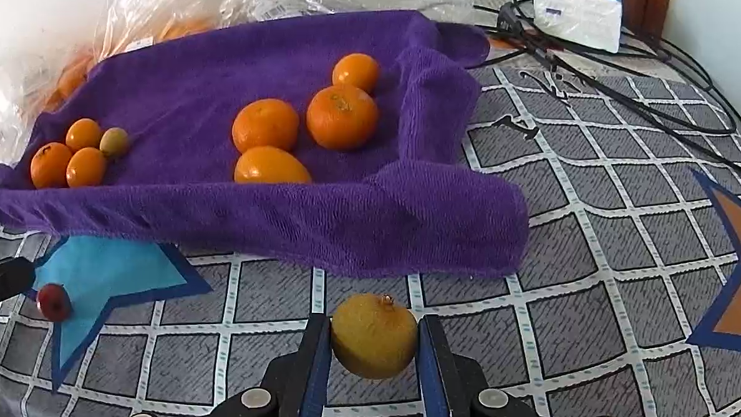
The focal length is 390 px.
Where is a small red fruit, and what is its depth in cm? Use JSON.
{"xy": [53, 301], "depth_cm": 15.9}
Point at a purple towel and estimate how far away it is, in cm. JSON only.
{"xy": [242, 84], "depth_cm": 28.7}
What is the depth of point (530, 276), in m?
0.158
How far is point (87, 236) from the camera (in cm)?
20.6
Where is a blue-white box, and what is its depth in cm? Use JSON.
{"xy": [579, 6], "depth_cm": 27.8}
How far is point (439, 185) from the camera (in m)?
0.149
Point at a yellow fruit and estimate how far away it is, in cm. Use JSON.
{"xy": [375, 343], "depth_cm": 10.5}
